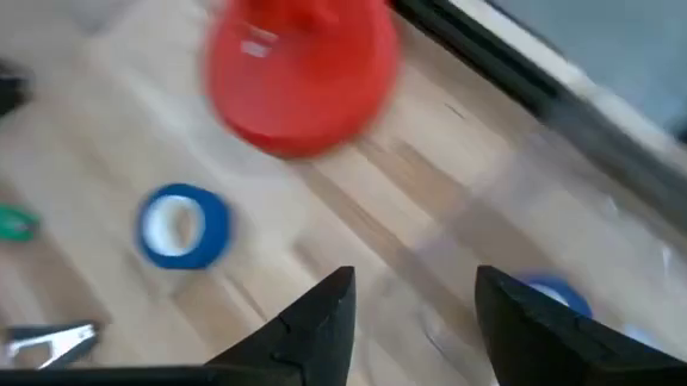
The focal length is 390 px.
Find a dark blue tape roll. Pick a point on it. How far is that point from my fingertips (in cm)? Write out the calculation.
Where the fingertips would meet: pixel (420, 279), depth ~ 10.9 cm
Dark blue tape roll: pixel (548, 280), depth ~ 22.3 cm
Forward = object depth - fingertip depth = 22.3 - 10.9 = 11.4 cm
Right of the fingertips ~ 8.5 cm
Down from the fingertips ~ 2.0 cm
Distance = sqrt(forward**2 + right**2 + down**2) = sqrt(11.4**2 + 8.5**2 + 2.0**2) = 14.4 cm
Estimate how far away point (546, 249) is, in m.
0.246
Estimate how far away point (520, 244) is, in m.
0.249
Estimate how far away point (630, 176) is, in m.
0.239
